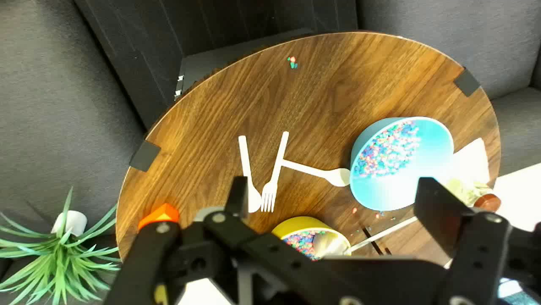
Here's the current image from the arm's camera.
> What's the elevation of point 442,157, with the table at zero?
It's 3.4 cm up.
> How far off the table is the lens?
It's 42.6 cm up.
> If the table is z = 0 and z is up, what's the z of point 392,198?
It's 4.0 cm up.
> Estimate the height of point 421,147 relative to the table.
Its height is 1.7 cm.
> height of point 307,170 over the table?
It's 0.0 cm up.
